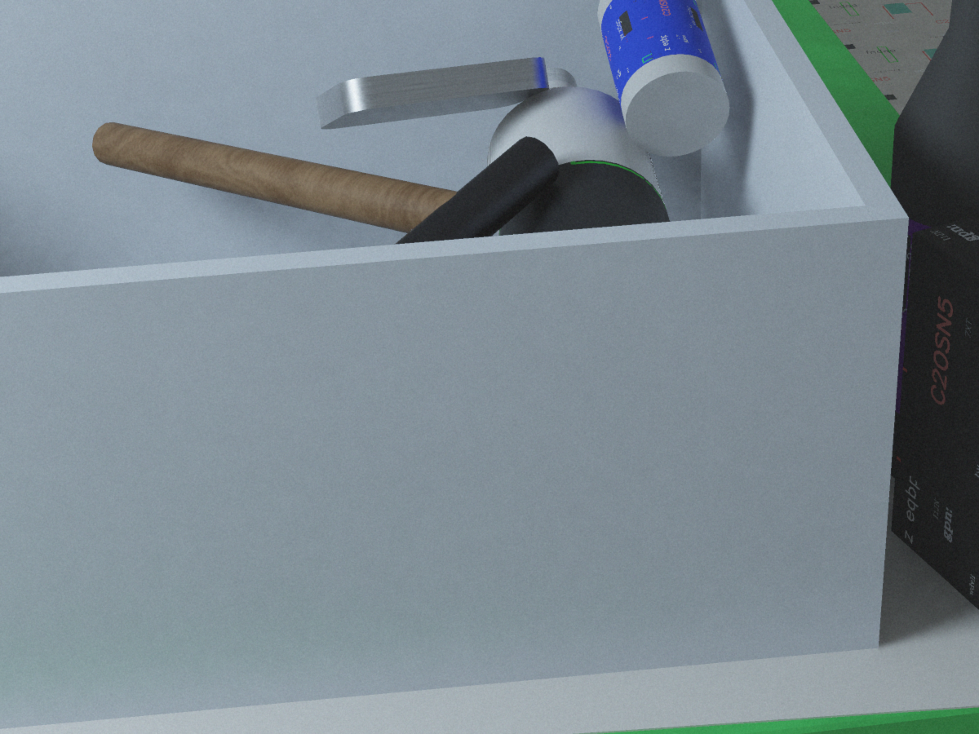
**Question:** how far is the tray near (431, 92) from the hammer near (341, 185) in real life
Reply in plain English.
**Answer:** Roughly 7.0 centimetres.

**Question:** I want to know how far point (970, 347) is from point (35, 119). Reply in plain English.
**Answer:** roughly 57.4 centimetres

**Question:** Depth of the hammer near (341, 185) minus depth of point (140, 295)? Reply in plain English.
**Answer:** By about 19.5 centimetres.

**Question:** Find the distance between the tray near (431, 92) and the camera. Reply in plain English.
**Answer:** Roughly 93.7 centimetres.

**Question:** How far into the scene is point (589, 641), counting from the camera? Reply in plain English.
**Answer:** Close to 82.6 centimetres.

**Question:** Give me the depth of point (471, 525). Reply in plain English.
**Answer:** That's 78.8 centimetres.

